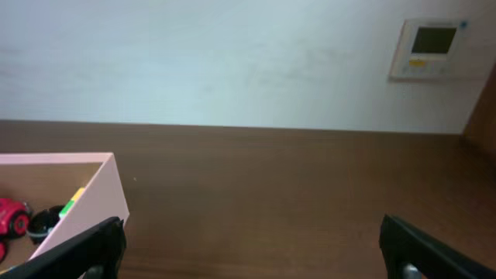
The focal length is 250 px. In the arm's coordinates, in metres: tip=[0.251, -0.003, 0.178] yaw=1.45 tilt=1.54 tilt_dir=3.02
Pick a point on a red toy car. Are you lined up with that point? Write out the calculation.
Red toy car: at (14, 210)
Spot straight below the gripper: below the image
Offset right in the image ≈ -0.285 m
Offset up in the image ≈ 0.166 m
Image right, in the arm's axes = (cos(yaw), sin(yaw)) = (cos(1.45), sin(1.45)) = (0.121, 0.993)
Image up, in the arm's axes = (-sin(yaw), cos(yaw)) = (-0.993, 0.121)
Move = offset right × image right + offset up × image up = -0.285 × (0.121, 0.993) + 0.166 × (-0.993, 0.121) = (-0.199, -0.263) m
New position = tip + move = (0.251, -0.003) + (-0.199, -0.263) = (0.052, -0.266) m
Distance to move = √((-0.199)² + (-0.263)²) = 0.330 m
Lined up (within 0.02 m)? 0.330 ≥ 0.02, so no
